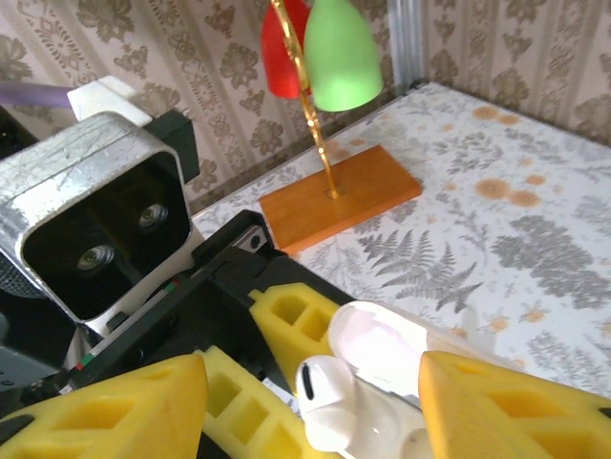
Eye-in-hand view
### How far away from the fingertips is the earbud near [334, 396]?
I estimate 1.0 centimeters.

